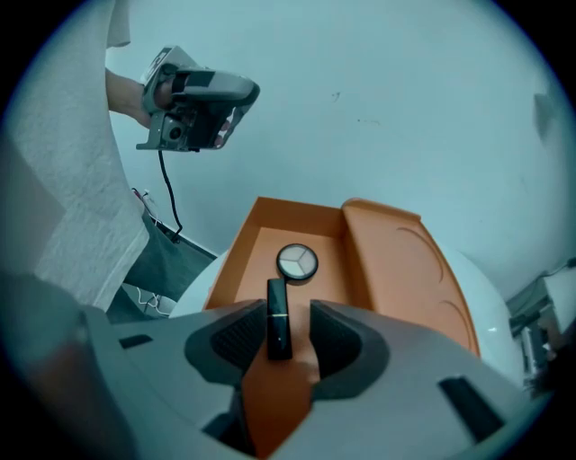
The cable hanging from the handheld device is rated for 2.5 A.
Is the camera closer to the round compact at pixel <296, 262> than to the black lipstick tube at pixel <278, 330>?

No.

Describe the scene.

A gripper is reaching over an open orange box that holds a round item with a divided top and a slim black tube. The box sits on a pale rounded surface by a plain wall. At the left, a person in a light top is holding a grey device with a cable.

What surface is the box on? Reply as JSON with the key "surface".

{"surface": "pale rounded tabletop"}

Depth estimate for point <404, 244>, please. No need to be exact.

132 mm, roughly.

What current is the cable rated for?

The cable is rated for 2.5 A.

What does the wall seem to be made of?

It looks like smooth painted plaster.

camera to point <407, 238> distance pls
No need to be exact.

Maybe 141 mm.

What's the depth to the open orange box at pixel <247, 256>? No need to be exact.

Estimated at 165 mm.

